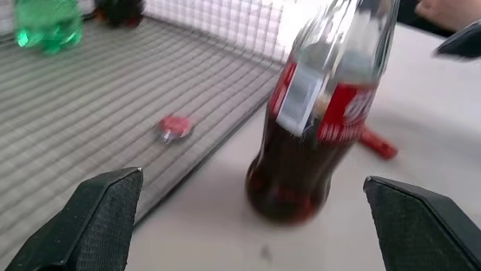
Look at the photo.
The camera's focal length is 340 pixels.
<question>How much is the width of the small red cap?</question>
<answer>0.023 m, roughly.</answer>
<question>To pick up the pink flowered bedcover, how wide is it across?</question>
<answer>I don't see any pink flowered bedcover in this image.</answer>
